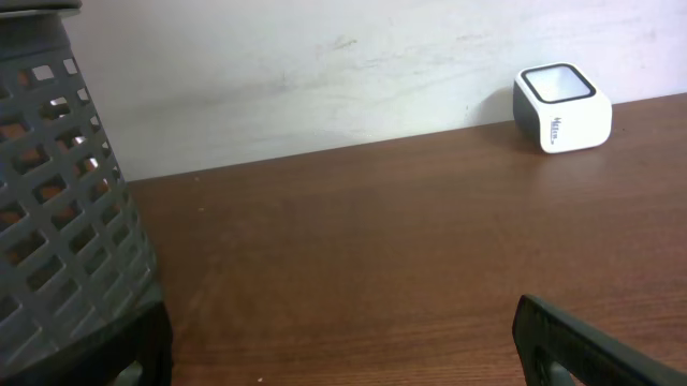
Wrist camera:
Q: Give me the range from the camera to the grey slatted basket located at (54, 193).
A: Close to 25.6 centimeters.
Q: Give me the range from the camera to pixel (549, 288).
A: Close to 28.8 centimeters.
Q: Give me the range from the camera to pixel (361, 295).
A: Close to 32.4 centimeters.
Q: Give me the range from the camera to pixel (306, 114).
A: Close to 59.7 centimeters.
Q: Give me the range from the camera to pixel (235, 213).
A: Close to 49.7 centimeters.
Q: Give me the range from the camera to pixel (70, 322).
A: Close to 26.0 centimeters.
